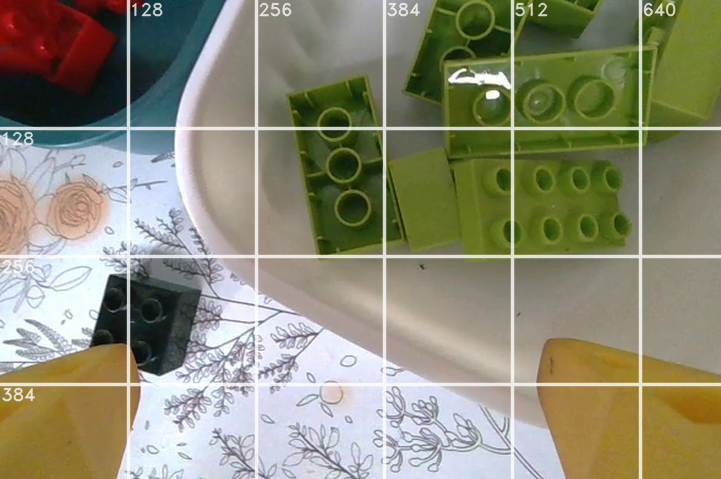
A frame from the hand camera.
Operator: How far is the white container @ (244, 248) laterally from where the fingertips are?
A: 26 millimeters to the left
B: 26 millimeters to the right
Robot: A
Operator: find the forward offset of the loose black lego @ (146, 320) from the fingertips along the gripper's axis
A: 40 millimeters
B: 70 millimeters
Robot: B
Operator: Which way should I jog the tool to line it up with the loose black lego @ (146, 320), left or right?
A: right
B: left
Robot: B
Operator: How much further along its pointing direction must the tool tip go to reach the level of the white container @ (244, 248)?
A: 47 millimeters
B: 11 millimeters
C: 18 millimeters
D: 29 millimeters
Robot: A
